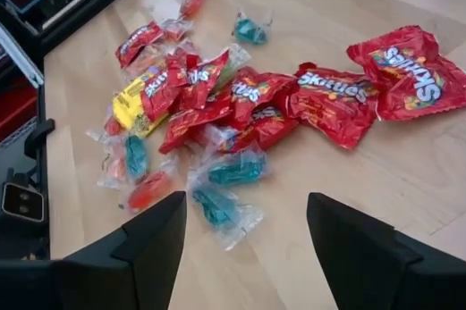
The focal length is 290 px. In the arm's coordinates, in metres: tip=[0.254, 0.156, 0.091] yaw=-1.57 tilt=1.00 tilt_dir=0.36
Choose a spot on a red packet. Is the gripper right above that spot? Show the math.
Red packet: pixel (426, 87)
Going straight down, the gripper lands at: (314, 254)
Offset right in the picture ≈ 0.095 m
Offset up in the picture ≈ 0.103 m
Picture right, in the arm's axes = (cos(yaw), sin(yaw)) = (cos(-1.57), sin(-1.57)) = (0.001, -1.000)
Picture up, in the arm's axes = (-sin(yaw), cos(yaw)) = (1.000, 0.001)
Move = offset right × picture right + offset up × picture up = 0.095 × (0.001, -1.000) + 0.103 × (1.000, 0.001) = (0.103, -0.095) m
New position = tip + move = (0.254, 0.156) + (0.103, -0.095) = (0.357, 0.061) m
Length of the move = √(0.103² + (-0.095)²) = 0.140 m
Lined up (within 0.02 m)? 0.140 ≥ 0.02, so no
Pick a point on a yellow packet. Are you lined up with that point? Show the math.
Yellow packet: pixel (131, 117)
Going straight down, the gripper lands at: (314, 254)
Offset right in the picture ≈ -0.177 m
Offset up in the picture ≈ 0.166 m
Picture right, in the arm's axes = (cos(yaw), sin(yaw)) = (cos(-1.57), sin(-1.57)) = (0.001, -1.000)
Picture up, in the arm's axes = (-sin(yaw), cos(yaw)) = (1.000, 0.001)
Move = offset right × picture right + offset up × picture up = -0.177 × (0.001, -1.000) + 0.166 × (1.000, 0.001) = (0.166, 0.177) m
New position = tip + move = (0.254, 0.156) + (0.166, 0.177) = (0.420, 0.333) m
Length of the move = √(0.166² + 0.177²) = 0.243 m
Lined up (within 0.02 m)? 0.243 ≥ 0.02, so no
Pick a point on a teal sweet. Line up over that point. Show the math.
Teal sweet: pixel (135, 156)
Going straight down, the gripper lands at: (314, 254)
Offset right in the picture ≈ -0.160 m
Offset up in the picture ≈ 0.109 m
Picture right, in the arm's axes = (cos(yaw), sin(yaw)) = (cos(-1.57), sin(-1.57)) = (0.001, -1.000)
Picture up, in the arm's axes = (-sin(yaw), cos(yaw)) = (1.000, 0.001)
Move = offset right × picture right + offset up × picture up = -0.160 × (0.001, -1.000) + 0.109 × (1.000, 0.001) = (0.109, 0.160) m
New position = tip + move = (0.254, 0.156) + (0.109, 0.160) = (0.363, 0.316) m
Length of the move = √(0.109² + 0.160²) = 0.194 m
Lined up already (within 0.02 m)? 0.194 ≥ 0.02, so no
